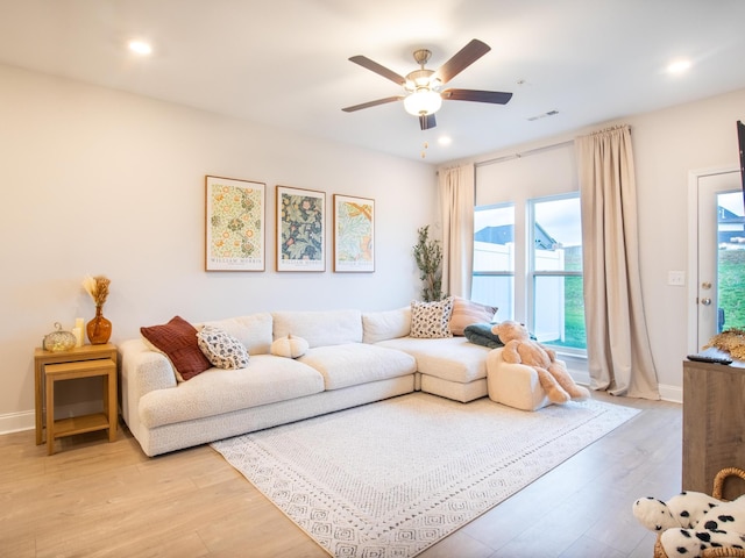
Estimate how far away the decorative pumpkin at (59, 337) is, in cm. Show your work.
Endpoints: (42, 338), (77, 338)
Real size ≈ 23.9 cm
Apparent size = 77 - 42 = 35 px
Focal length ≈ 410 px
Distance = focal length * real size / apparent size = 410 * 23.9 / 35 = 280.0 cm
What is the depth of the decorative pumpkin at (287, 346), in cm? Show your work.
Endpoints: (272, 343), (308, 350)
Real size ≈ 32.9 cm
Apparent size = sqrt((308 - 272)^2 + (350 - 343)^2) = 37 px
Distance = focal length * real size / apparent size = 410 * 32.9 / 37 = 364.6 cm
